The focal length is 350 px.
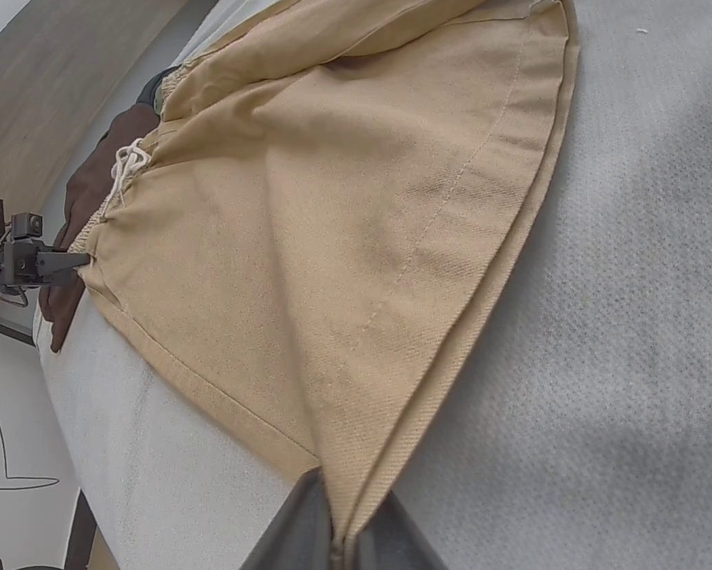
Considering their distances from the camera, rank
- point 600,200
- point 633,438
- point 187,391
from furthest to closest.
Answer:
point 187,391
point 600,200
point 633,438

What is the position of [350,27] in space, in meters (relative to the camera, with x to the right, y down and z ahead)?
(-0.002, -0.155, 0.185)

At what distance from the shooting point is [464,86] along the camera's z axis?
0.136 m

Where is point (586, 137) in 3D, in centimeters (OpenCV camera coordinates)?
(7.8, -4.9, 10.2)

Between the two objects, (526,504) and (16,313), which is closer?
(526,504)

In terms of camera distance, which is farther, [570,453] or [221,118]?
[221,118]

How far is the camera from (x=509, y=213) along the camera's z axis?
98 mm

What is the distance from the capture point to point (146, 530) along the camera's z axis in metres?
0.158

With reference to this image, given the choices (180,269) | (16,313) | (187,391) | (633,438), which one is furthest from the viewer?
(16,313)

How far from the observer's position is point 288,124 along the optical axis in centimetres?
17.9

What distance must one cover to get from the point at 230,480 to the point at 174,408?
67 millimetres

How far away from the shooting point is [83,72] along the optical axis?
75.3cm

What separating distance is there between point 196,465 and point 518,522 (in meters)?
0.145

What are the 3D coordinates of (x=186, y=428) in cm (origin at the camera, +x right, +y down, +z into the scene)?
(-8.9, 7.6, 16.8)

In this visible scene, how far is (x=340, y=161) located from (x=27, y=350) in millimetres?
1067

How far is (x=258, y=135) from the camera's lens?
0.687ft

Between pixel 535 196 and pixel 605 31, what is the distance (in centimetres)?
9.4

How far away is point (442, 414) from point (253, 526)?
9.0 centimetres

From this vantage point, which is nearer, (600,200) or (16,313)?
(600,200)

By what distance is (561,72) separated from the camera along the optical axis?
0.110m

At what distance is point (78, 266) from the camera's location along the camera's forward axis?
347 mm

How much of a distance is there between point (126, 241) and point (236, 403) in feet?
0.771

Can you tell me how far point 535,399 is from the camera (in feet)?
0.278
